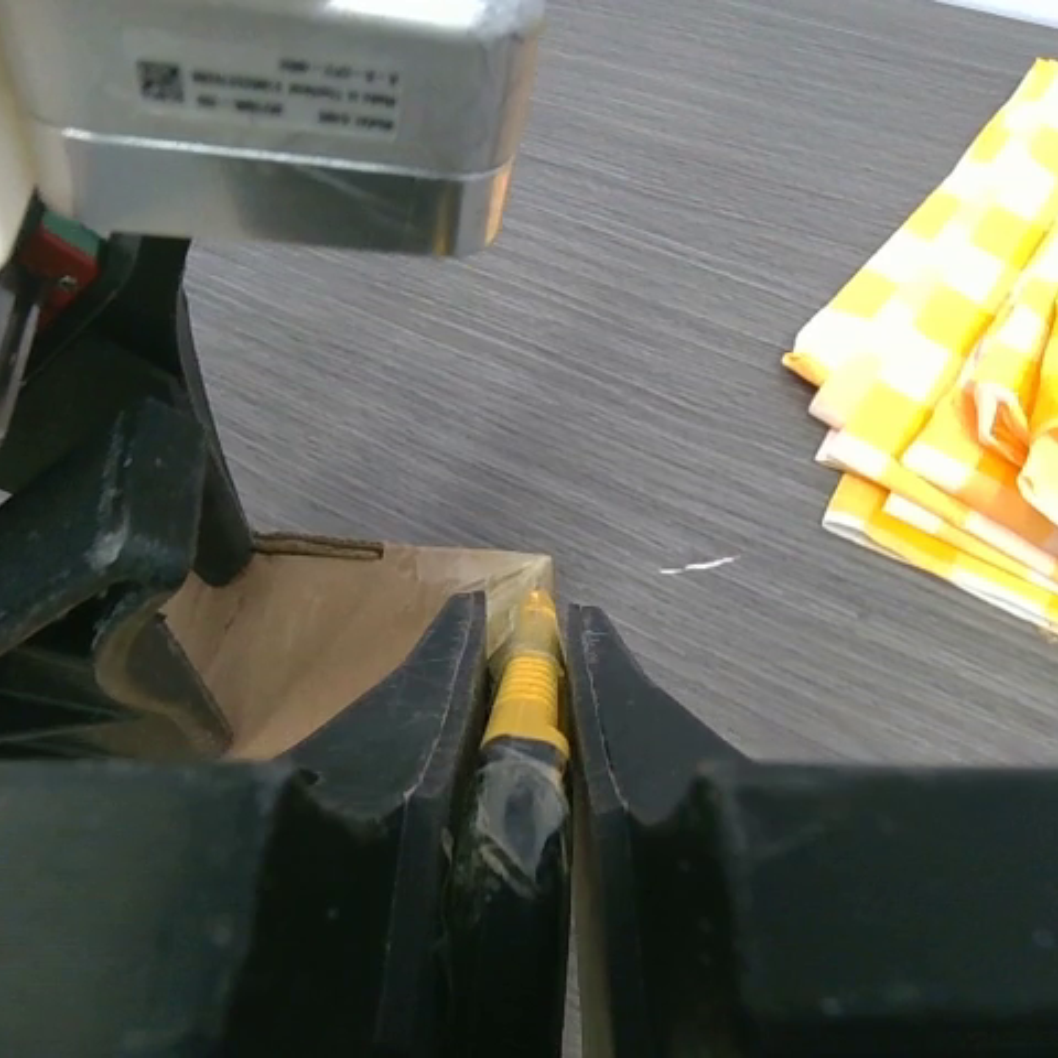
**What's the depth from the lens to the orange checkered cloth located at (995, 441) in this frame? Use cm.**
23.8 cm

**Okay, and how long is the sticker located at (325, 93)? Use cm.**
2.1 cm

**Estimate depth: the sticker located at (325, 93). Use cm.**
6.8 cm

